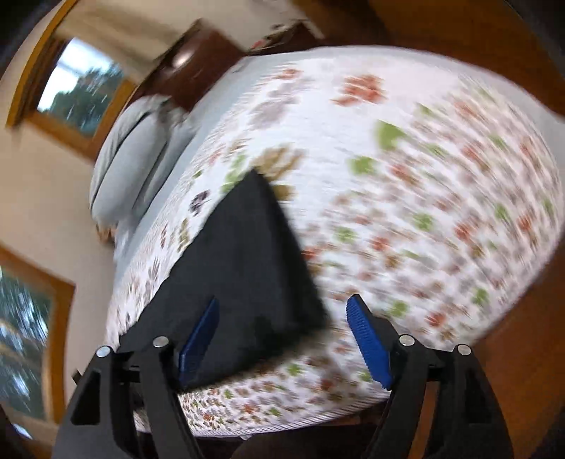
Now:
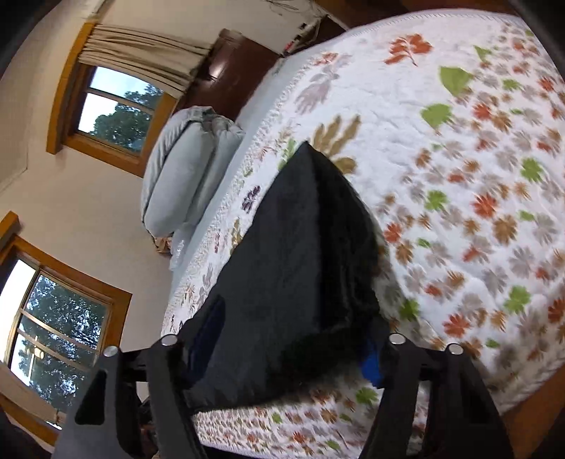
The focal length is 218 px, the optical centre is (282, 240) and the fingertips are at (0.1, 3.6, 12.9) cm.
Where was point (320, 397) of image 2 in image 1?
[260, 372]
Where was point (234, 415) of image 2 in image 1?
[189, 398]
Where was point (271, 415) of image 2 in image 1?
[223, 392]
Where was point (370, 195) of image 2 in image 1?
[299, 222]
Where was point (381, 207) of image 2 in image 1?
[306, 232]
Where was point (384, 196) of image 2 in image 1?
[309, 225]
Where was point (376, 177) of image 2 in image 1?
[306, 208]
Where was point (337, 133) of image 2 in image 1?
[282, 160]
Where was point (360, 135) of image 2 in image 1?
[301, 168]
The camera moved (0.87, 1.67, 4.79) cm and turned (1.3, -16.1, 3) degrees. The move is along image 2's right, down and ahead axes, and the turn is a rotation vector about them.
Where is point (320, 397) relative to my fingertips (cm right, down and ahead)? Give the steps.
Same point in image 1: (260, 372)
Lens distortion: too large to triangulate
Depth by eye ~ 12.1 cm
Right of the camera ~ 2.7 cm
Down from the camera ~ 11.0 cm
From the fingertips = (right, down, depth) - fingertips = (2.7, 11.0, 12.1) - (0.1, 3.6, 12.9) = (2.6, 7.4, -0.8) cm
Between the fingers? no
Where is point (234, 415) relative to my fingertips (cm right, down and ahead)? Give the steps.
Same point in image 1: (189, 398)
Lens distortion: too large to triangulate
Depth by eye ~ 20.6 cm
Right of the camera ~ -6.1 cm
Down from the camera ~ 22.3 cm
From the fingertips = (right, down, depth) - fingertips = (-6.1, 22.3, 20.6) - (0.1, 3.6, 12.9) = (-6.2, 18.7, 7.7) cm
Between the fingers? no
